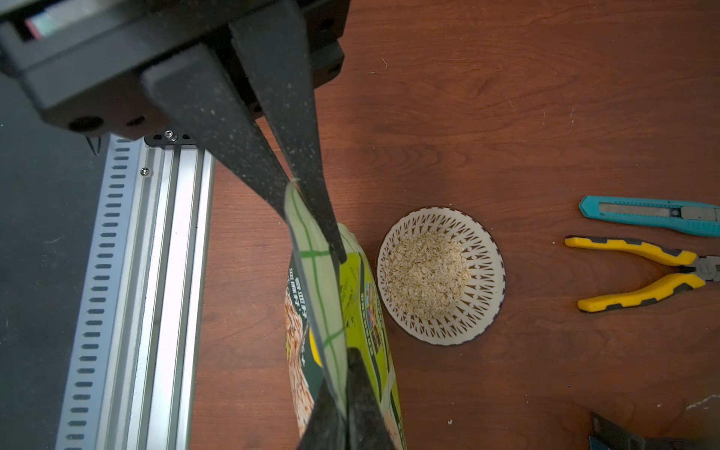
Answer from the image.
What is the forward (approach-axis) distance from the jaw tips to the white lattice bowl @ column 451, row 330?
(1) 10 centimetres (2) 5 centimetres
(1) 10 centimetres
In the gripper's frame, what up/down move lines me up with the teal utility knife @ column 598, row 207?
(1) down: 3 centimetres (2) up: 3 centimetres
(1) down: 3 centimetres
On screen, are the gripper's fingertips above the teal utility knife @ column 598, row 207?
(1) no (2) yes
(1) no
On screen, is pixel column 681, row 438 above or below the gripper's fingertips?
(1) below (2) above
(1) below
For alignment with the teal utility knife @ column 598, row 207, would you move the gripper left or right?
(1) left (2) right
(2) right
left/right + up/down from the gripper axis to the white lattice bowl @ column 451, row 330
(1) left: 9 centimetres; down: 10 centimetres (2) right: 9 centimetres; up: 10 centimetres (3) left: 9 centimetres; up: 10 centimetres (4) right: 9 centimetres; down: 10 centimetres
(4) right: 9 centimetres; down: 10 centimetres
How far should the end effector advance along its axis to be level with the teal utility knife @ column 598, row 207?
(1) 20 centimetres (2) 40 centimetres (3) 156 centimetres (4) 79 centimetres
(1) 20 centimetres
